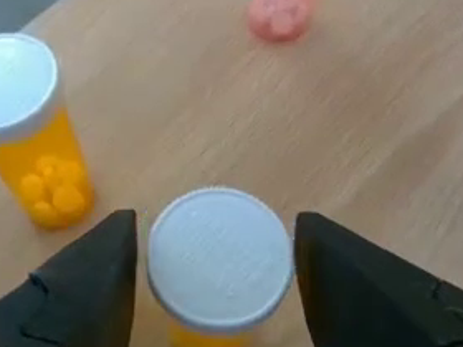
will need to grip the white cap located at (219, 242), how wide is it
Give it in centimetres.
about 2.5 cm
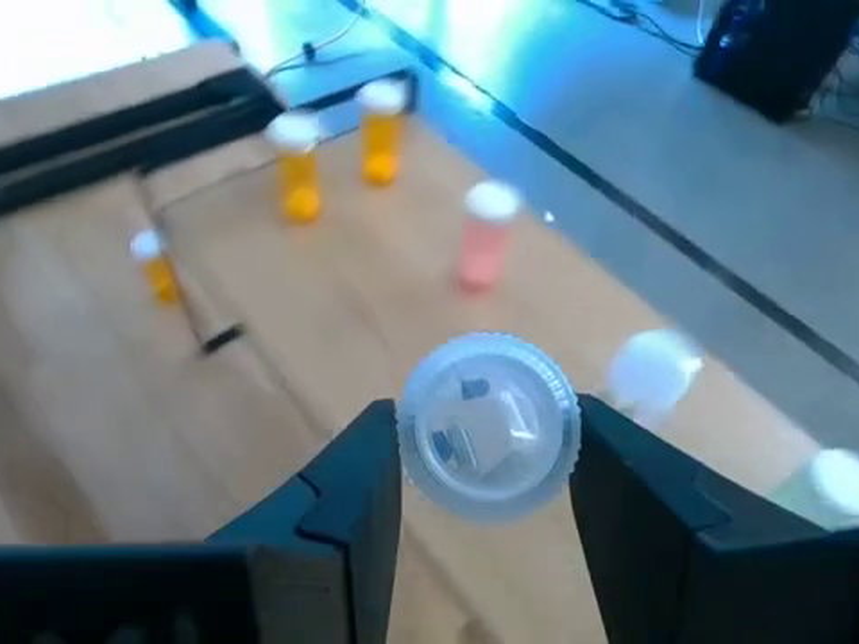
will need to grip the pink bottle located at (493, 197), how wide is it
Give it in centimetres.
about 2.5 cm
